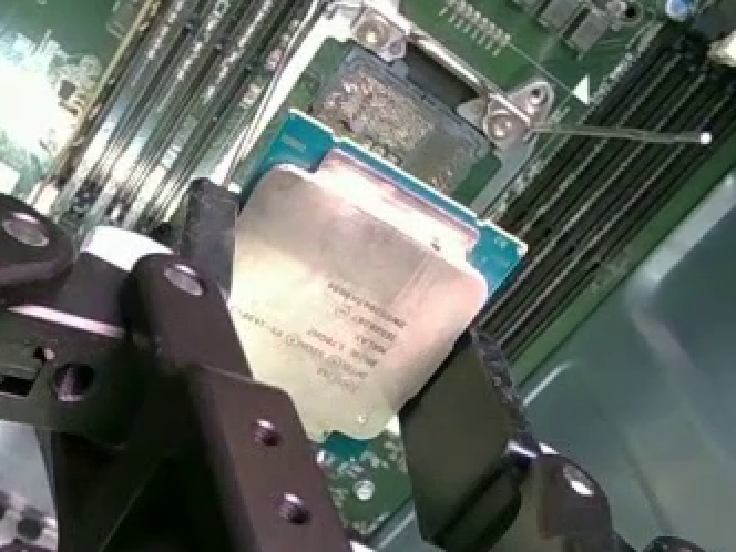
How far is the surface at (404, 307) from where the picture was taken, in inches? 5.9 inches
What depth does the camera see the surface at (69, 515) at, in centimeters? 10.3 centimeters
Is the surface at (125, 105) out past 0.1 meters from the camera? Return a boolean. true
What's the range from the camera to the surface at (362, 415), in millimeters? 160 millimeters
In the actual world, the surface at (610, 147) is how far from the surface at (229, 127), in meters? 0.115 meters
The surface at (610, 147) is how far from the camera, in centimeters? 27.8 centimeters
